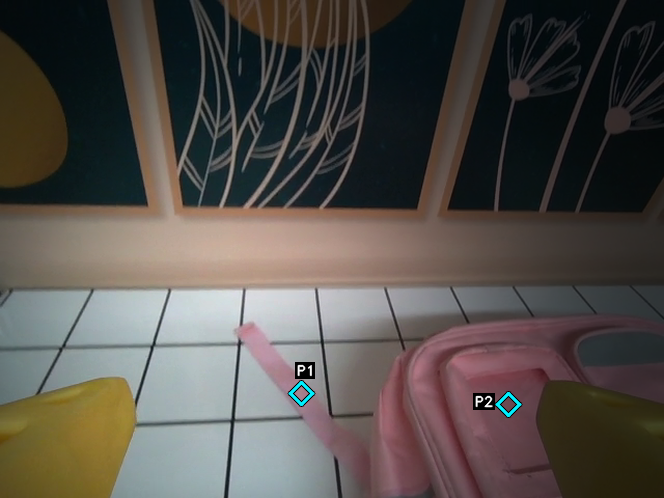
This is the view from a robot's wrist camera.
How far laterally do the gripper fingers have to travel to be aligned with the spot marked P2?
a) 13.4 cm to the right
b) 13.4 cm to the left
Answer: a
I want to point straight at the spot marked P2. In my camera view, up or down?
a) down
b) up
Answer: a
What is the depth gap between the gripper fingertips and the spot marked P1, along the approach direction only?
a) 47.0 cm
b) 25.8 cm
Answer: b
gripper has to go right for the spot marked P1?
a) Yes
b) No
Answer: b
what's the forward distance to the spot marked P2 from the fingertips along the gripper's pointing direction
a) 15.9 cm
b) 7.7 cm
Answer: a
